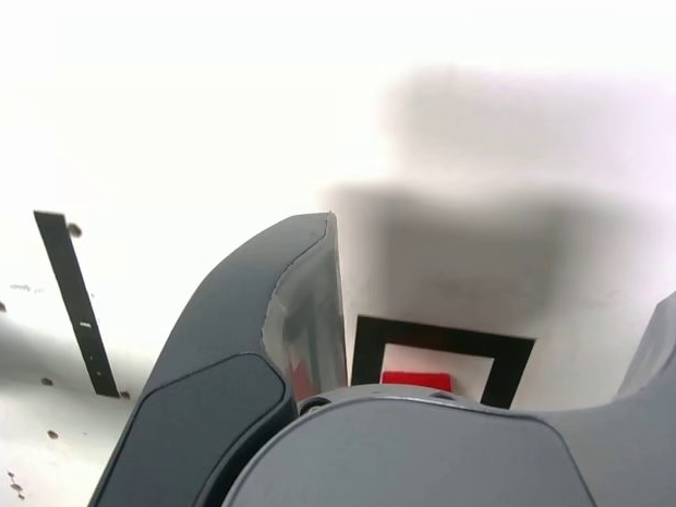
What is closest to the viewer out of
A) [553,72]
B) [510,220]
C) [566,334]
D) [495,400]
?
[553,72]

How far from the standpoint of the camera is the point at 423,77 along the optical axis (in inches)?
6.97

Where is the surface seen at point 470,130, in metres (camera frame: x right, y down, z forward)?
(0.057, -0.053, 0.184)

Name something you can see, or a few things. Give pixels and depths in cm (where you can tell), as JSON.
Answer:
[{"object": "black bar", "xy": [76, 303], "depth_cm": 27.1}, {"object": "red cube", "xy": [415, 379]}]

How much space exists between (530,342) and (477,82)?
14.1 centimetres

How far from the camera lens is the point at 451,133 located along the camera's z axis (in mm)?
186

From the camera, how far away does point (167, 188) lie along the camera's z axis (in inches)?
8.67

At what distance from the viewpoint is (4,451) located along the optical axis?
0.375 meters

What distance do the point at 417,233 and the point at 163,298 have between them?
0.516 feet

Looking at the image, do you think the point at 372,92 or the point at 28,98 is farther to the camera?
the point at 28,98

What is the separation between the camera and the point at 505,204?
19.8 cm

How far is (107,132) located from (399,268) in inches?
6.42

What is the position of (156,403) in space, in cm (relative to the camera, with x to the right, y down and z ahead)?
(-2.9, 2.4, 6.7)

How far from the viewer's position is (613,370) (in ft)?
0.764

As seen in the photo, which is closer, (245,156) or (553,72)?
(553,72)

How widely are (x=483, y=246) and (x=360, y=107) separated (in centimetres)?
8.9

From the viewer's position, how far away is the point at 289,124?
7.67 inches

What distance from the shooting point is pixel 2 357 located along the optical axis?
30.9cm
